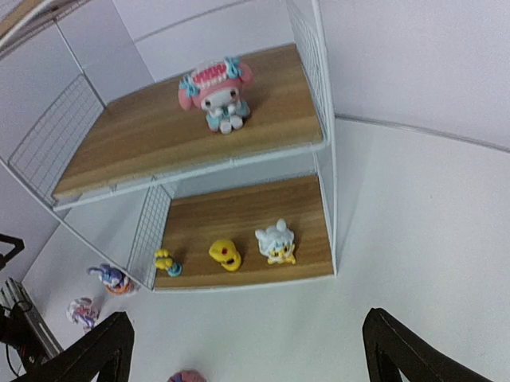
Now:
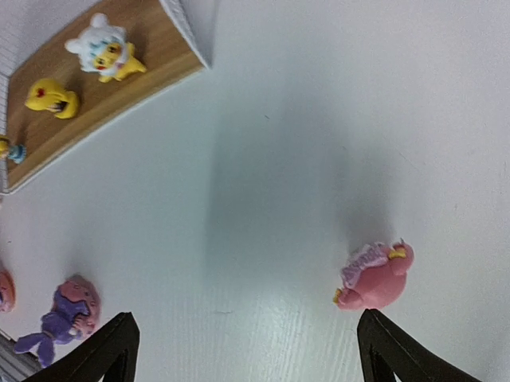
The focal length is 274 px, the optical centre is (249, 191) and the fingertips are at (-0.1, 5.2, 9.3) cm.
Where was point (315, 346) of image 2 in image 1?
out of view
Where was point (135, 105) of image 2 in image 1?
[281, 282]
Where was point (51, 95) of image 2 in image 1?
[229, 254]
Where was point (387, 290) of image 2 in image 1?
out of view
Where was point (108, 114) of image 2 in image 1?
[262, 281]
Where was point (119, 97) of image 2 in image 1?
[273, 273]
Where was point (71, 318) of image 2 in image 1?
out of view
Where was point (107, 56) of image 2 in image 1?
[281, 252]
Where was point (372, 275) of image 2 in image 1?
out of view
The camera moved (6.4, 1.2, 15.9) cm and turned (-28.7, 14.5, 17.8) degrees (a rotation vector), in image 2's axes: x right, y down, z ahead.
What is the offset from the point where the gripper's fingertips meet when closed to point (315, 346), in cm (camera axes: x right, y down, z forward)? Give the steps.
Match in image 1: out of view, so can't triangulate
Depth ~ 19.5 cm
Right of the camera ~ 5.4 cm
Down from the camera ~ 12.7 cm
Offset = (right, down, depth) - fingertips = (5.4, 12.7, 19.5) - (-0.1, 5.2, 9.3) = (5.5, 7.5, 10.2) cm
Between the fingers? no
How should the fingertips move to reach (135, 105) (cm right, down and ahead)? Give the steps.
Match in image 1: (281, 282)
Lens distortion: too large to triangulate
Depth ~ 23.4 cm
Right of the camera ~ -10.7 cm
Down from the camera ~ -8.1 cm
Offset = (right, down, depth) - fingertips = (-10.7, -8.1, 23.4) - (-0.1, 5.2, 9.3) = (-10.6, -13.3, 14.1) cm
Between the fingers? no
